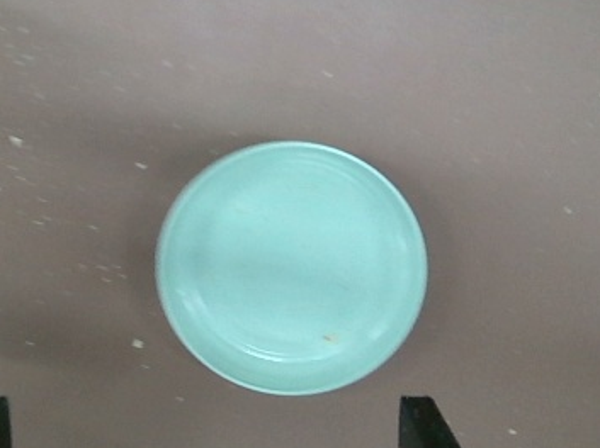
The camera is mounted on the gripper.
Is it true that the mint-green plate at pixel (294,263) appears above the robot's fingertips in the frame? Yes.
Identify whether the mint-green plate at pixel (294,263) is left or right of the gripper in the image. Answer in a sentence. The mint-green plate at pixel (294,263) lies to the gripper's right.
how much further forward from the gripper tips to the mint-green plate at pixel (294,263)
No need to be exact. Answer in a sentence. In the gripper's forward direction, the gap from the tips to the mint-green plate at pixel (294,263) measures 13 in.
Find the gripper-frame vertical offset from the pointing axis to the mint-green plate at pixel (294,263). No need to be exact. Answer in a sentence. The up/down move of the end effector in its own frame that lines it up with the mint-green plate at pixel (294,263) is 2 in down.
